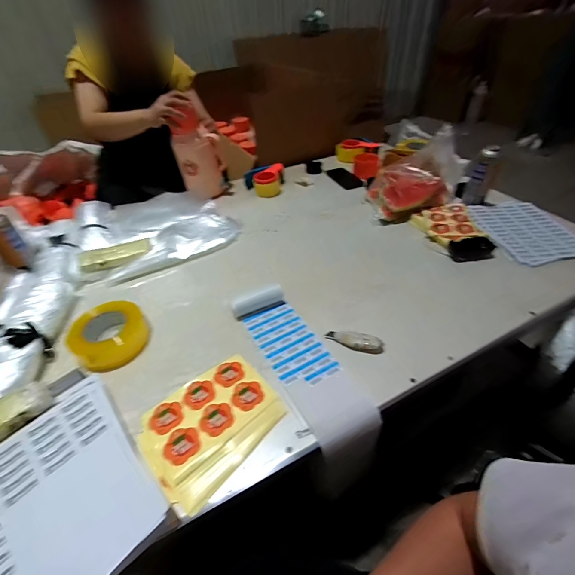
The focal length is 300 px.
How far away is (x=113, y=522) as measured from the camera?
0.383 m

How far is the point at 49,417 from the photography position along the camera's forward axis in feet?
1.544

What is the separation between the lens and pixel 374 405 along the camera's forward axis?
0.500 meters

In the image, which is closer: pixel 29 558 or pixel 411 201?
pixel 29 558

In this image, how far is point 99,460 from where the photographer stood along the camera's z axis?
0.431m

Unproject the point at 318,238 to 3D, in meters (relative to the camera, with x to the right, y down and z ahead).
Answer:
(0.091, -0.142, 0.887)

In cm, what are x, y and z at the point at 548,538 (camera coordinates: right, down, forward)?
(18.1, 17.4, 21.2)

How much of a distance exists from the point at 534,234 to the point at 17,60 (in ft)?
8.993

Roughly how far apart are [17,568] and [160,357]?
311mm

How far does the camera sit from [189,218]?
91.5cm

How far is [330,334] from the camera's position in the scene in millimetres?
605

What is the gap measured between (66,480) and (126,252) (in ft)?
1.713

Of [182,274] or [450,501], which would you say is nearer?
[450,501]

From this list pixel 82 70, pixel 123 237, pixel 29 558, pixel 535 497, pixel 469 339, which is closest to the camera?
pixel 535 497

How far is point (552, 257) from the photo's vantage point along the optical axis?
2.488 feet

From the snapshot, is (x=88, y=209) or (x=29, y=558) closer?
(x=29, y=558)

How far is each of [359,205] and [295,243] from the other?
0.845 feet

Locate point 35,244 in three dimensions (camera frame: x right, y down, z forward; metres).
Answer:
(-0.674, -0.115, 0.813)

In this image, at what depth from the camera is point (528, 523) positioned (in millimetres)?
237

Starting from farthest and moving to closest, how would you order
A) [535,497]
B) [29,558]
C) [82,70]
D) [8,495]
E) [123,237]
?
[82,70] → [123,237] → [8,495] → [29,558] → [535,497]

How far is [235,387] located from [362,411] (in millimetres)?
216

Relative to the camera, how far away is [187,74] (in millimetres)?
1192

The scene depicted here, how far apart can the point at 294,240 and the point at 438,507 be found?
2.164 ft
